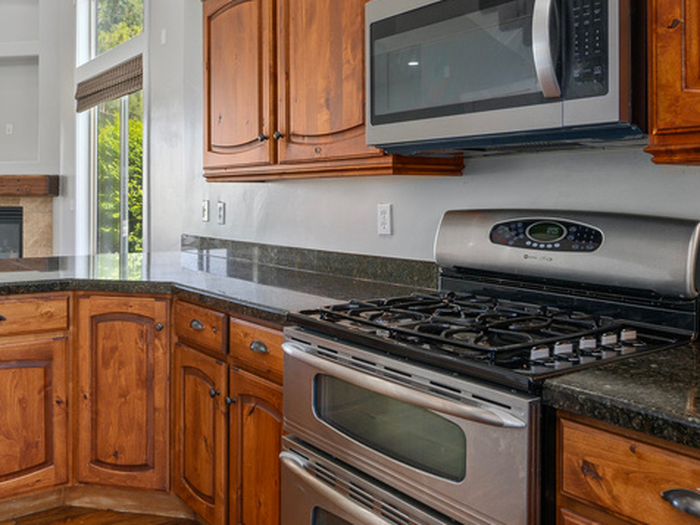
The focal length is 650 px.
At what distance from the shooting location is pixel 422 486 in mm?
1347

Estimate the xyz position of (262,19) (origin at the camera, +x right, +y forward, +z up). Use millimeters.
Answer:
(-333, 2345, 912)

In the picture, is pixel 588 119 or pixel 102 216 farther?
pixel 102 216

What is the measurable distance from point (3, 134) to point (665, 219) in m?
6.63

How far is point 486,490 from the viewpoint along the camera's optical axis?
1.23 m

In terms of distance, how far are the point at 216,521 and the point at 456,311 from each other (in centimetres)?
113

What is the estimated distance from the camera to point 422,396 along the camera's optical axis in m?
1.31

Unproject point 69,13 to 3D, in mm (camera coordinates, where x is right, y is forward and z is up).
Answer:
(-2678, 5772, 2371)

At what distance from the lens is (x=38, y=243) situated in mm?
6160

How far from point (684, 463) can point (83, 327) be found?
2.05m

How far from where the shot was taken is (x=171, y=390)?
2.42 m

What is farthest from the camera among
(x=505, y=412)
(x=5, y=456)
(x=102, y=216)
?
(x=102, y=216)

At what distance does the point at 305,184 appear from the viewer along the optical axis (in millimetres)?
2755

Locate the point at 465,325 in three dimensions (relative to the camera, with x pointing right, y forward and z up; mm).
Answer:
(244, 1495, -131)

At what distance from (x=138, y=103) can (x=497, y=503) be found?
422 centimetres

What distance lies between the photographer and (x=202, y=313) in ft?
7.25

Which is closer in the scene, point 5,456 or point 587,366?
point 587,366

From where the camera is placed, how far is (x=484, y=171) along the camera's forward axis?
2003mm

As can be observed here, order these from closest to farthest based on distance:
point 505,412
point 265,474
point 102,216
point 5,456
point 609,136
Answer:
point 505,412
point 609,136
point 265,474
point 5,456
point 102,216

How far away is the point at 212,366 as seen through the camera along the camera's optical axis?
215 cm

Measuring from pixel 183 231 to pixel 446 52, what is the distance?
2.43m

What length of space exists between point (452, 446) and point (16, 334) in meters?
1.75

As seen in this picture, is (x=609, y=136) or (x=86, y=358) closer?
(x=609, y=136)
